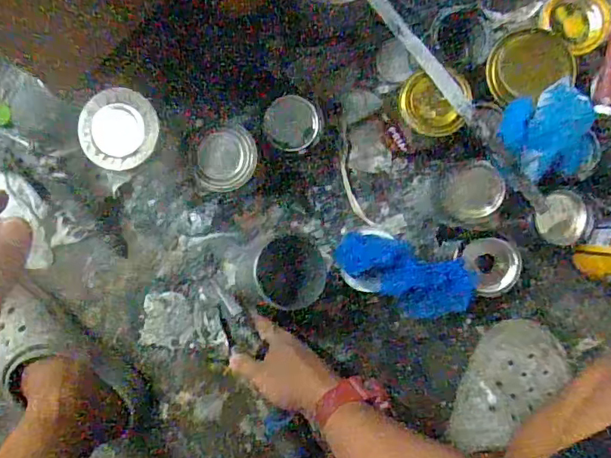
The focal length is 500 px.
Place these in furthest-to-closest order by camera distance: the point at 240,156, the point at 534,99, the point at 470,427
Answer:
the point at 240,156, the point at 470,427, the point at 534,99

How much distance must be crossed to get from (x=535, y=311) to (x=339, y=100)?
0.35m

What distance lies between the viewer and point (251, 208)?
2.195ft

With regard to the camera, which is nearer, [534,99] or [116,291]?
[534,99]

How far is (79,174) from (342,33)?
0.38 meters

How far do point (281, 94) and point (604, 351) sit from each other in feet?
1.59

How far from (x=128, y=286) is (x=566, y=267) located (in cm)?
54.8

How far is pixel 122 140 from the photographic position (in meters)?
0.44

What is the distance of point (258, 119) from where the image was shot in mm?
655

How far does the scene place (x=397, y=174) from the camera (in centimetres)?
64.4

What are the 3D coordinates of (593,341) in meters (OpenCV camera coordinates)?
(0.333, 0.130, 0.593)

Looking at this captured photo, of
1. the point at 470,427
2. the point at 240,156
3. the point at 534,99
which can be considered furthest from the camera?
the point at 240,156

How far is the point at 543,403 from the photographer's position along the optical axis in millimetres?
586

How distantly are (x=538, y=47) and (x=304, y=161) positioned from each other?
293mm

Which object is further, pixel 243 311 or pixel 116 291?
pixel 116 291

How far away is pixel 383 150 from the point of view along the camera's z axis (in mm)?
641

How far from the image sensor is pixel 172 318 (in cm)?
65.8

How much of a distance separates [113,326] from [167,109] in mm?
296

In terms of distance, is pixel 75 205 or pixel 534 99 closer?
pixel 534 99

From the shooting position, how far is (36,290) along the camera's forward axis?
0.61 m

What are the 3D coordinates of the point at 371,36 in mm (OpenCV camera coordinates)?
(79, -232, 604)

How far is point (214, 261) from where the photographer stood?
66.9cm

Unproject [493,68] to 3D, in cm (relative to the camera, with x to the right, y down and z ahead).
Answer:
(20.5, -17.6, 55.4)
